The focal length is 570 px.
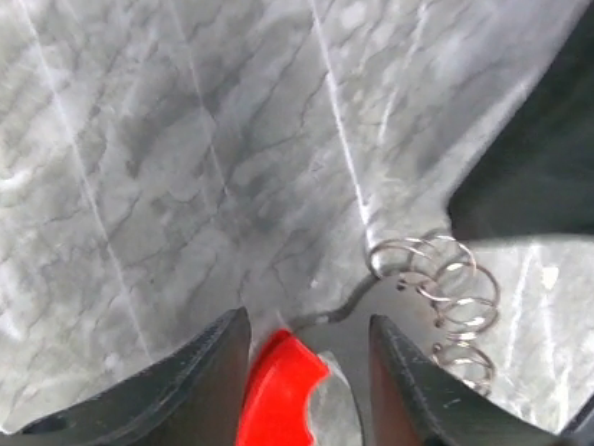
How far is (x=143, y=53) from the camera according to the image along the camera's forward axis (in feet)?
0.496

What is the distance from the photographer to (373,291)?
7.58 inches

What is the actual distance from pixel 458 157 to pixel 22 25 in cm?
13.8

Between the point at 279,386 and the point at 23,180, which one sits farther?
the point at 279,386

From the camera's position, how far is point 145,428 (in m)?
0.073

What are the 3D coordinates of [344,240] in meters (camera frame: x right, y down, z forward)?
(0.016, 0.006, 0.185)

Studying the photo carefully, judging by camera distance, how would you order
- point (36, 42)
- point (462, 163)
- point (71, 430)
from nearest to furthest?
point (71, 430), point (36, 42), point (462, 163)

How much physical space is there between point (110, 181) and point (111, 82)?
0.083 feet

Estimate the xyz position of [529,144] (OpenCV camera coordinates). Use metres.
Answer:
(0.055, -0.019, 0.132)

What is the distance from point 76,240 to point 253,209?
0.163 feet

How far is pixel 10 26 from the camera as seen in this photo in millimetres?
138

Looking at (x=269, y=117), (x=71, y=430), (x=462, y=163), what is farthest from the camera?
(x=462, y=163)

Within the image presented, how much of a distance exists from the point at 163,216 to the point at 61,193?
0.087 ft

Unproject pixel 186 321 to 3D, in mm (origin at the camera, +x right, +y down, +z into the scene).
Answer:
(-33, 29, 167)

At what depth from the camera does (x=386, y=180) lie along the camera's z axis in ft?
0.615

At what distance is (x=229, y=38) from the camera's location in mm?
159

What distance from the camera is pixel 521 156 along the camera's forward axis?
134mm

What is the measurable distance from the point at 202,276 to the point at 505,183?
0.089 metres

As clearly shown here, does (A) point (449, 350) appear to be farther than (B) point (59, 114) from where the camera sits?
Yes

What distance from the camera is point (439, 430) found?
0.233ft

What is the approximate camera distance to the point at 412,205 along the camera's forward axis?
0.193 m

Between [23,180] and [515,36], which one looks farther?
[515,36]

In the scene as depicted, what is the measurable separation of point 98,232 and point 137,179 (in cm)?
1.8
